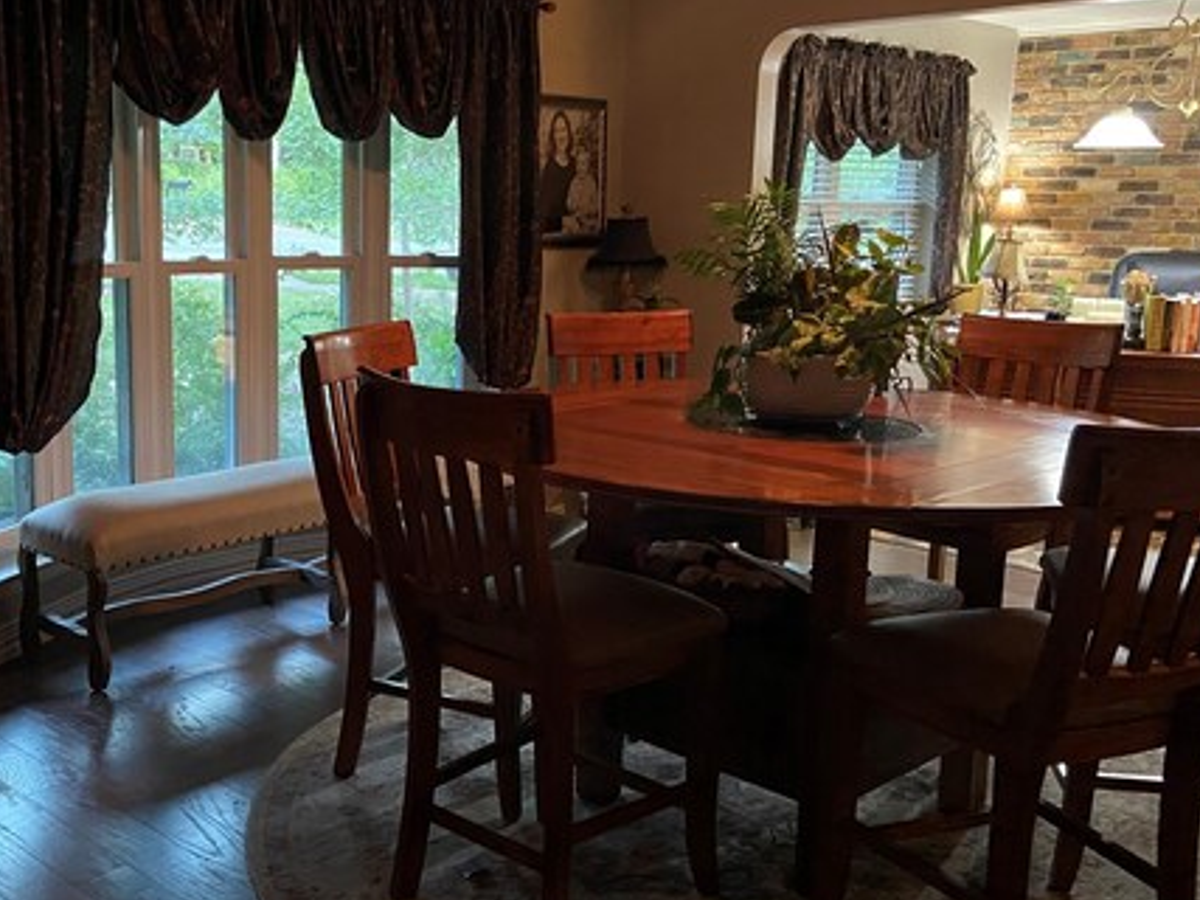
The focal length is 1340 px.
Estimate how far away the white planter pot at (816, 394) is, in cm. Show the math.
Opposite edges: (743, 386), (872, 397)
Real size ≈ 27.1 cm
Size in the image = sqrt((872 - 743)^2 + (397 - 386)^2) = 129 px
Depth = focal length * real size / size in the image = 1340 * 27.1 / 129 = 281.5 cm
